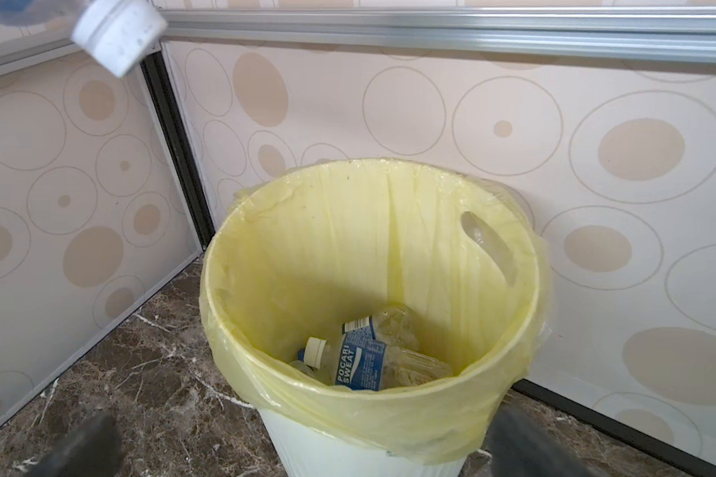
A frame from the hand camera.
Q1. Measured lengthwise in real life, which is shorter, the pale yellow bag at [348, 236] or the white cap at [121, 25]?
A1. The white cap.

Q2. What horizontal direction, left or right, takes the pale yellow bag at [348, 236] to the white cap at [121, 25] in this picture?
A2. Left.

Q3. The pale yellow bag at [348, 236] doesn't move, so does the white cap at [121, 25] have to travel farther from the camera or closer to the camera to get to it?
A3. Farther.

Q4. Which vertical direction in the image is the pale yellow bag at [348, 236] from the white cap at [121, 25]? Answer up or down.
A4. Down.

